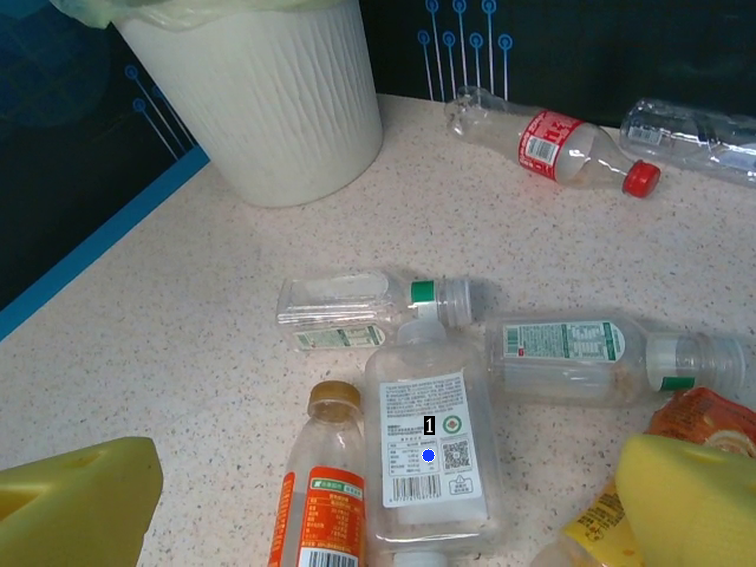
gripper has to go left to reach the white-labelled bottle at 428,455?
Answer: Nope
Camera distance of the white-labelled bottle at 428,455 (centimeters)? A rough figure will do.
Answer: 29 cm
